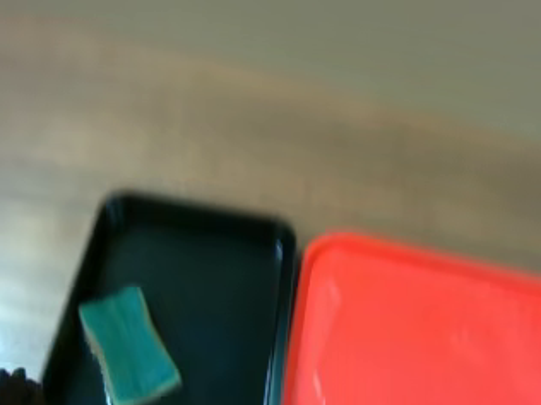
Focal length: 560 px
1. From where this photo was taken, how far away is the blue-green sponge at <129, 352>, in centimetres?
It's 46.2 cm away.
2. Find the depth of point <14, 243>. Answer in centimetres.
It's 53.3 cm away.
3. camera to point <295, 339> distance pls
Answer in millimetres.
I'd say 508 mm.
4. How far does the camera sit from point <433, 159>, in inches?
I'd estimate 26.4 in.
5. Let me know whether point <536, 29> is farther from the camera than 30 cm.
Yes
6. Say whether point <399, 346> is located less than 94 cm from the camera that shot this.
Yes
